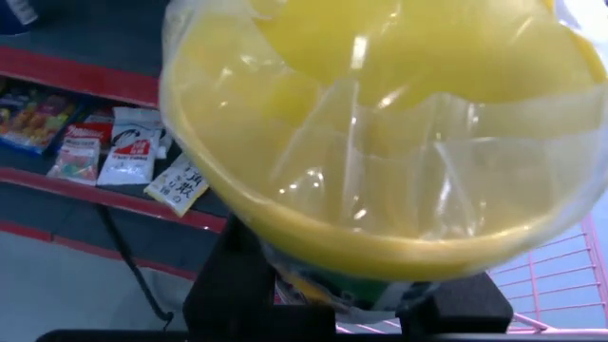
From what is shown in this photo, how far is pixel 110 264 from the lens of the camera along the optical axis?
113.3 cm

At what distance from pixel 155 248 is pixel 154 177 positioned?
0.415m

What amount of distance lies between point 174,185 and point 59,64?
1.259 ft

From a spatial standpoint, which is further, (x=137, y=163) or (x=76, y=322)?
(x=76, y=322)

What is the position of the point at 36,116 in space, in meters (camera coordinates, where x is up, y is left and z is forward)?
(0.153, 0.718, 0.858)

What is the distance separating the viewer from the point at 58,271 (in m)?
1.120

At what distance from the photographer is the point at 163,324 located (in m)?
1.046

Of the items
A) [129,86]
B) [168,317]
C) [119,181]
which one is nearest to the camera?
[129,86]

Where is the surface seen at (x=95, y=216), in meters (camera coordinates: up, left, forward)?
(-0.160, 0.747, 1.147)

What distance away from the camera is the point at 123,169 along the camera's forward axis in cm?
78.3

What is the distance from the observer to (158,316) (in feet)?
3.428

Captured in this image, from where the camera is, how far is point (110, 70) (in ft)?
1.351

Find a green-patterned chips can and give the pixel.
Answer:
(381, 123)

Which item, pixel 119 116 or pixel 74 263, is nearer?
pixel 119 116

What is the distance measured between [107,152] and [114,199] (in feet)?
0.432

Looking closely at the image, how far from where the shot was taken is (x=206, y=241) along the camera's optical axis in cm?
110.5

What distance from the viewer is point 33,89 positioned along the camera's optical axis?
35.75 inches

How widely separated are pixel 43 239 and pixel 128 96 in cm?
105.9
